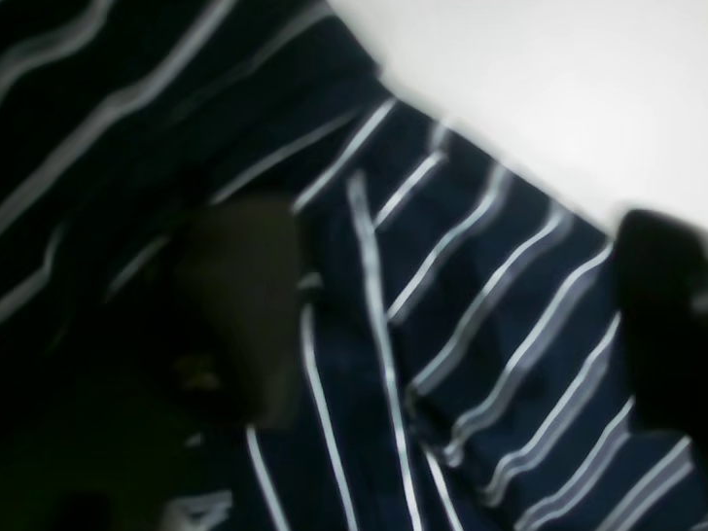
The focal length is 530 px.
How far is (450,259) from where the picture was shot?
172mm

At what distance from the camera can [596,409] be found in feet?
0.66

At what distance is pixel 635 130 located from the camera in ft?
0.65

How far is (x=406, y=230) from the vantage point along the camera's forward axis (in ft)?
0.57

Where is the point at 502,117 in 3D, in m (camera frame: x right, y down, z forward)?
(0.058, -0.058, 0.204)

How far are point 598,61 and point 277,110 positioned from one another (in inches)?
4.87

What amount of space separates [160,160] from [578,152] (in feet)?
0.49

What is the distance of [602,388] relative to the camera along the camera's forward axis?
0.648 feet

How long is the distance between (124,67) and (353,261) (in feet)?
0.29

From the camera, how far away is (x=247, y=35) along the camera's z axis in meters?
0.17

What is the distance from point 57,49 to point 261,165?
2.67 inches

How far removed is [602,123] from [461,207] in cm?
7.8

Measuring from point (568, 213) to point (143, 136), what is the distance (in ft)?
0.49

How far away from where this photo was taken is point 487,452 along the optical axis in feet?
0.58

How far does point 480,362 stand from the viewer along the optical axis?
0.569 ft

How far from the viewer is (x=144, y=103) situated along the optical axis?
17.9cm

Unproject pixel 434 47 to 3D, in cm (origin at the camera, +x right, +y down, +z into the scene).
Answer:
(3.1, -8.3, 20.4)

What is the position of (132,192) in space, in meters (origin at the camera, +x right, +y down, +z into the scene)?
(-0.067, -0.023, 0.181)
